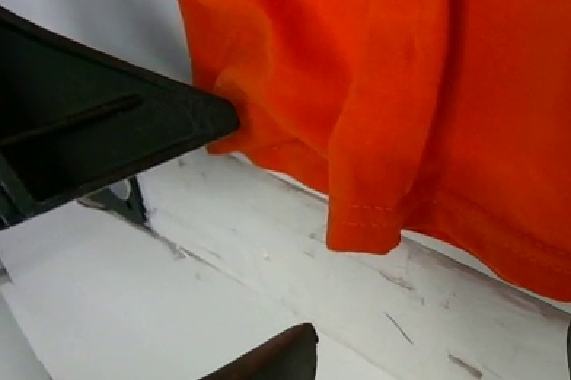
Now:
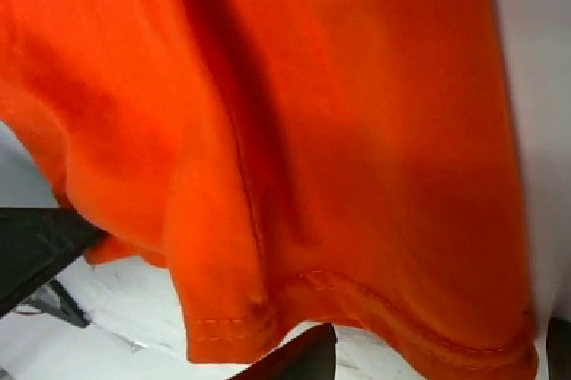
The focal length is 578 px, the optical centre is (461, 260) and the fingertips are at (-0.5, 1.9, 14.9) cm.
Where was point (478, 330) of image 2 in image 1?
out of view
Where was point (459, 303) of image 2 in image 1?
[567, 210]
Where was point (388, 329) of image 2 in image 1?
[479, 238]
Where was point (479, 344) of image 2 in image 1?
out of view
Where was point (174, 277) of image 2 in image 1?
[323, 170]
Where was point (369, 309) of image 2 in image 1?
[465, 221]
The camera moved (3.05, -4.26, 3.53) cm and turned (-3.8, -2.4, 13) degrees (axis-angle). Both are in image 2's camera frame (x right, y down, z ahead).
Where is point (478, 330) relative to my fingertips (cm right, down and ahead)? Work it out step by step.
In image 1: out of view, so can't triangulate
Depth by eye: about 13.4 cm
Right of the camera = (x - centre x) * depth / focal length = (478 - 461) * 13.4 / 578 = 0.4 cm
Down from the camera = (y - centre y) * depth / focal length = (330 - 260) * 13.4 / 578 = 1.6 cm
From the fingertips = (right, down, depth) - fingertips = (0.4, 1.6, 13.4) - (-0.5, 1.9, 14.9) = (0.9, -0.3, -1.5) cm
Between the fingers? maybe
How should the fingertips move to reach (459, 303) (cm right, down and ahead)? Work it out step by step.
In image 1: (567, 210)
Lens distortion: small
With the camera's turn undone = (567, 210) rotated by (3.8, 2.4, -13) degrees = (575, 145)
Shift in y = 145 - 303 = -158 px
Pixels from centre = 145 - 260 = -115 px
Depth = (focal length * move down - pixels from centre * move ahead) / shift = (578 * (-4.26) - (-115) * 3.53) / (-158) = (-2462.28 - (-405.95)) / (-158) = -2056.33 / (-158) = 13.0 cm
Right of the camera = (x - centre x) * depth / focal length = (459 - 461) * 13.0 / 578 = 0.0 cm
Down from the camera = (y - centre y) * depth / focal length = (303 - 260) * 13.0 / 578 = 1.0 cm
From the fingertips = (right, down, depth) - fingertips = (0.0, 1.0, 13.0) - (-0.5, 1.9, 14.9) = (0.5, -0.9, -1.9) cm
Between the fingers? no
